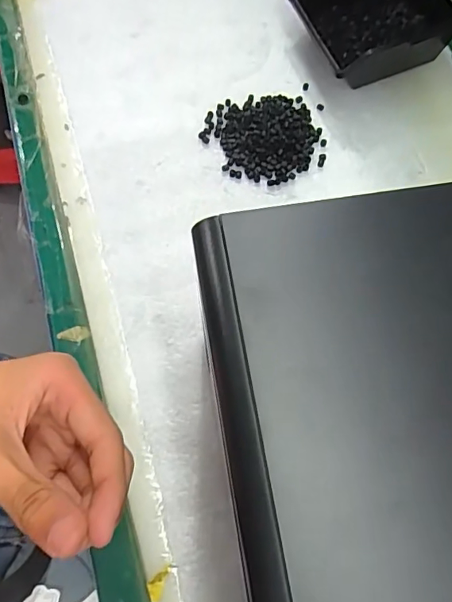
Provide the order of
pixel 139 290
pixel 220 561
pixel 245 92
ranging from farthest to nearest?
pixel 245 92 → pixel 139 290 → pixel 220 561

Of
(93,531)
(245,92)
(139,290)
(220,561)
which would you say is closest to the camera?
(93,531)

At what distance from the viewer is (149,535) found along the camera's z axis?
0.338 metres

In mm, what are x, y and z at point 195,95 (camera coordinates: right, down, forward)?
(-29, -193, 447)

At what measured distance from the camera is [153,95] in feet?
1.476

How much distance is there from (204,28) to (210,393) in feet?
1.148

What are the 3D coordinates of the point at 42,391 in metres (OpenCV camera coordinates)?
(-0.087, 0.043, 0.237)

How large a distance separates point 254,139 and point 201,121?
0.052 meters

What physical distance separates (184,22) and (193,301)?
0.927ft

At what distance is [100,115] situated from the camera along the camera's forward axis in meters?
0.444

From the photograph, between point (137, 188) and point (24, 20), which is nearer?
point (137, 188)

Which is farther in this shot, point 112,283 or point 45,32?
point 45,32

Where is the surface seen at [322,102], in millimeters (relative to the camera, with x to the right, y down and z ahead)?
(91, -187, 443)

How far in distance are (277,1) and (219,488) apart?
433 mm

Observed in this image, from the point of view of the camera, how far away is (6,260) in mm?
1262

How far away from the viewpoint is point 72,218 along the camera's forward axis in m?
0.408

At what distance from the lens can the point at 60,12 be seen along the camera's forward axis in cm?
48.1

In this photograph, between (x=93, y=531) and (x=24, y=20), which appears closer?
(x=93, y=531)

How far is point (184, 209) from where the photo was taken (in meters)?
0.408

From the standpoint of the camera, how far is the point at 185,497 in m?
0.347

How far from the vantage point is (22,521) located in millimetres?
207

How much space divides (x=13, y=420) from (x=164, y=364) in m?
0.151

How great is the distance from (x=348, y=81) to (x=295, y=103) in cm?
5.2
